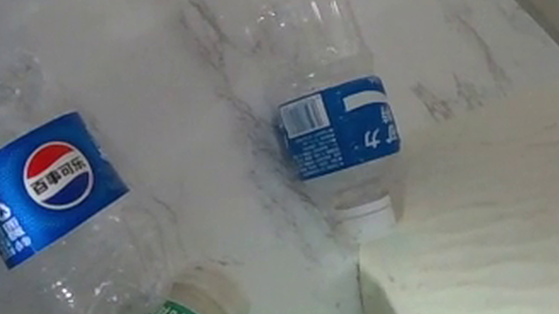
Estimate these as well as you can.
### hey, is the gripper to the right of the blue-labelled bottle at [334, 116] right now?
No

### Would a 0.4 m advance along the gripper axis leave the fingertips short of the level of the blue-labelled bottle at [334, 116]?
No

